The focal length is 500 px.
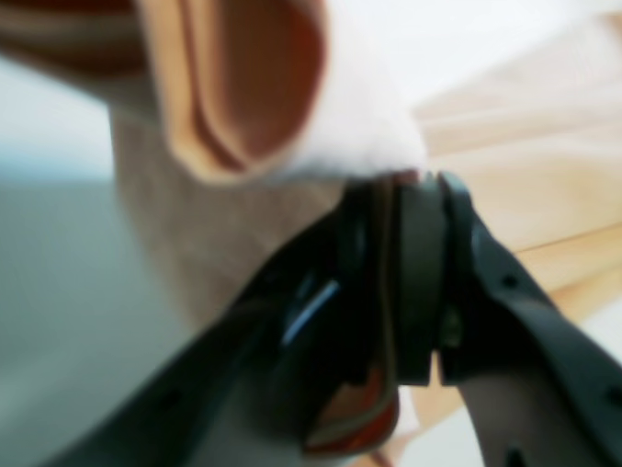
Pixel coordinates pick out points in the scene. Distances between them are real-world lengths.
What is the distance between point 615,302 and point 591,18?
0.491 feet

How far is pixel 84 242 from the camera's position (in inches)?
8.18

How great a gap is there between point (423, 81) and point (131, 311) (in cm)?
15.9

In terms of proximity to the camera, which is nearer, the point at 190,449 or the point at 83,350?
the point at 190,449

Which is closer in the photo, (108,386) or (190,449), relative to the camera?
(190,449)

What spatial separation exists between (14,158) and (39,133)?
0.01 meters

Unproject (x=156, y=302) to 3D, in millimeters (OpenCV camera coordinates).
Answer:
(-58, 27, 206)

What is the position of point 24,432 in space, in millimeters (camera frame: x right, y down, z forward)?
(-100, 71, 198)

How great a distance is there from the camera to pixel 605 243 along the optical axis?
0.683 ft

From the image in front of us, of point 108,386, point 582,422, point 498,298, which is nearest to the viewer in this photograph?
point 582,422

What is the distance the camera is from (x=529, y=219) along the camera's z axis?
203mm

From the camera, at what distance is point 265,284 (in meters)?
0.09

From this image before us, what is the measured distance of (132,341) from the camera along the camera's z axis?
204 millimetres

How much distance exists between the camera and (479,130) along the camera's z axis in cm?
21.7

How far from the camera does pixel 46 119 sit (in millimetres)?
213

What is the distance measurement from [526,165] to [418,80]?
6.5cm

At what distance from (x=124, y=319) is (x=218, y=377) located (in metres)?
0.15

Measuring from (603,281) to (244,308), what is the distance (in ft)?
0.67

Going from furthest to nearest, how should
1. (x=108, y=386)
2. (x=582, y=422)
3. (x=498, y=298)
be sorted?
1. (x=108, y=386)
2. (x=498, y=298)
3. (x=582, y=422)

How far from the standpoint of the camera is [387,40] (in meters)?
0.23

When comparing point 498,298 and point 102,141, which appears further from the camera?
point 102,141

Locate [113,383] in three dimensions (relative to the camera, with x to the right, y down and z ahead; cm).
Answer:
(-7.2, 5.6, 20.1)

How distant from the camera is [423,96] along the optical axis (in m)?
0.23
